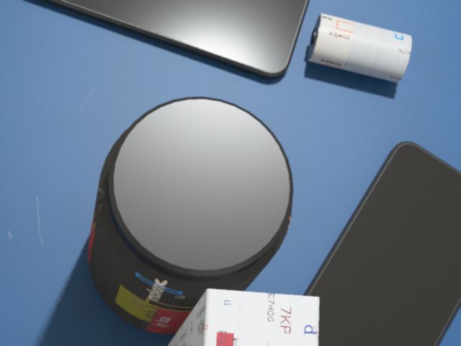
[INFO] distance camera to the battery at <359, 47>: 628 mm
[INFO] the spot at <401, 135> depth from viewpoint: 645 mm
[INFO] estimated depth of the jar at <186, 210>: 475 mm
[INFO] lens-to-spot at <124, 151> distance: 478 mm
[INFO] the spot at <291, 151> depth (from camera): 633 mm
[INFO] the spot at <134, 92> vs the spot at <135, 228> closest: the spot at <135, 228>
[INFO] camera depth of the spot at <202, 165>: 481 mm
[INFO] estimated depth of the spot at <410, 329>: 606 mm
